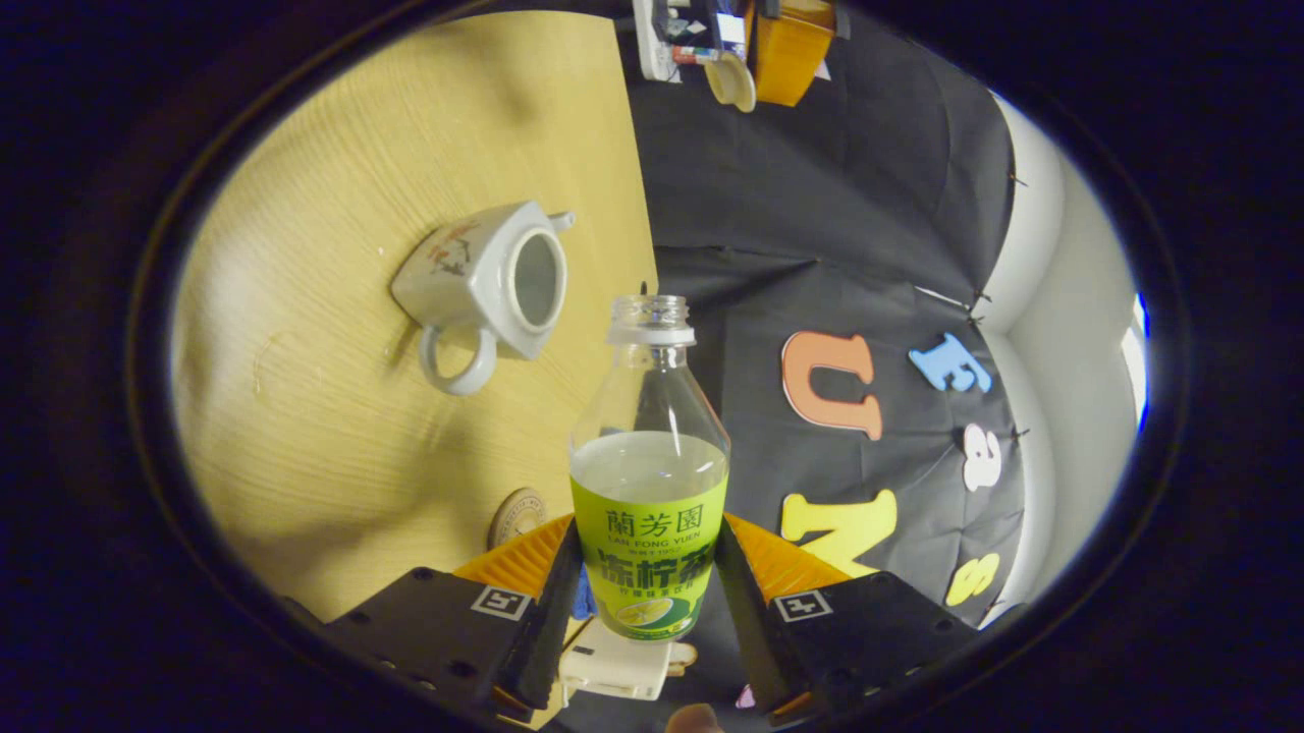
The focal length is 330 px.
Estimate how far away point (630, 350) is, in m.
0.105
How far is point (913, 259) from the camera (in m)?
0.723
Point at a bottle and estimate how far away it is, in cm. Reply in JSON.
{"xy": [649, 441], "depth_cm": 9.7}
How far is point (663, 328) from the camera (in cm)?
10.3
